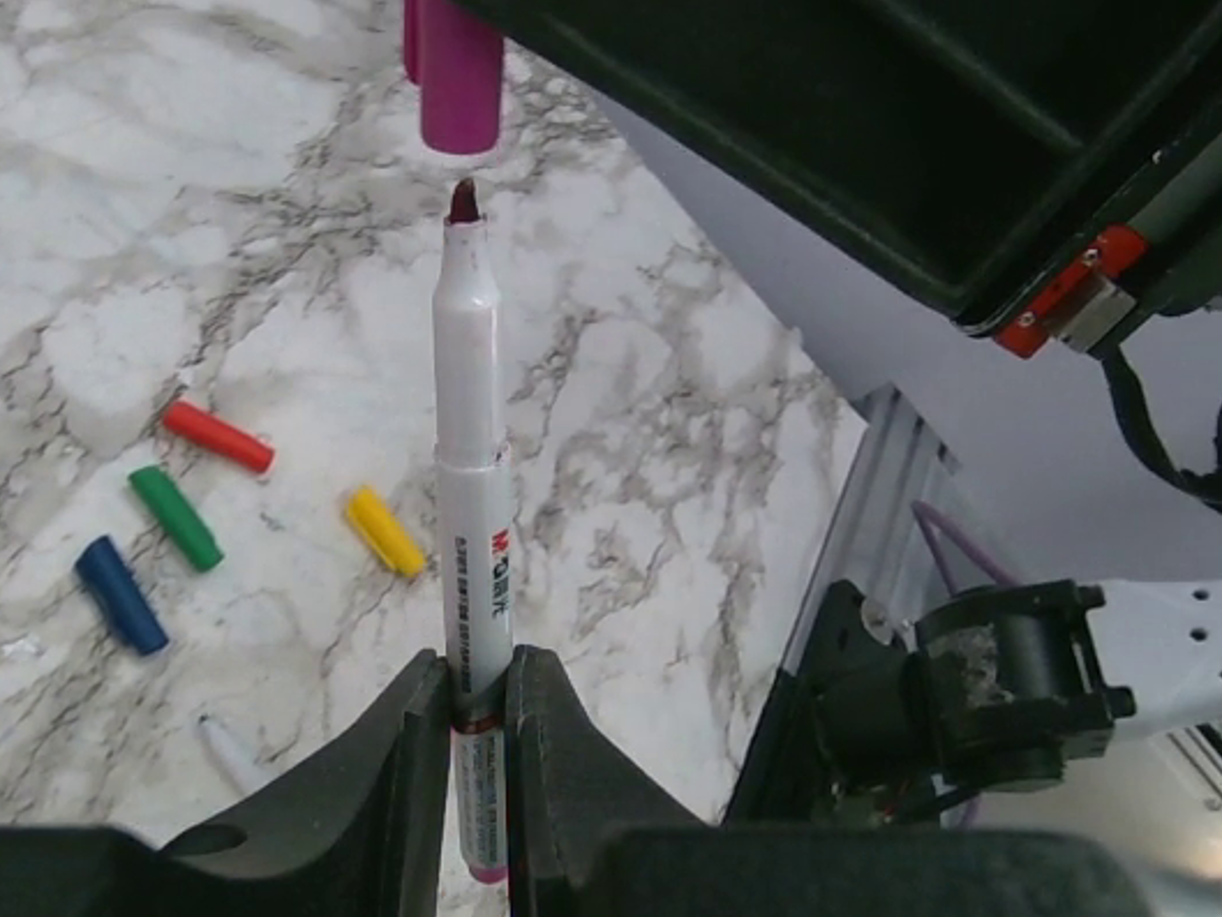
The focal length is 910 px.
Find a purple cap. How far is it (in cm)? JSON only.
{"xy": [460, 49], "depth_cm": 11.0}
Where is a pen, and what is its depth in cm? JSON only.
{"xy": [472, 453], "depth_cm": 11.4}
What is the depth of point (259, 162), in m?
0.41
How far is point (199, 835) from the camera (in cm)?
7.5
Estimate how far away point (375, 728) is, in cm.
10.6
